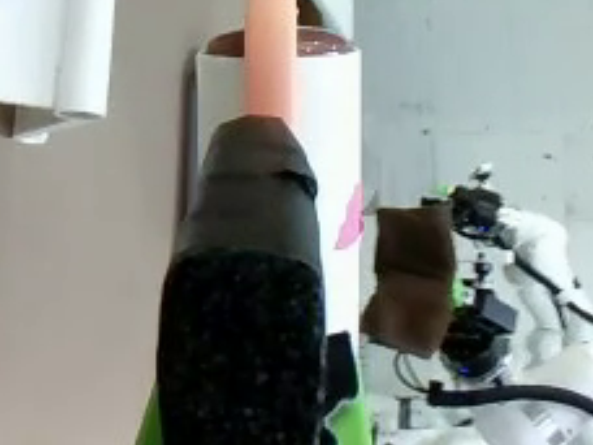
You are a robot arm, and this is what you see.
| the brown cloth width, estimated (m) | 0.082 |
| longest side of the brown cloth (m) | 0.147 |
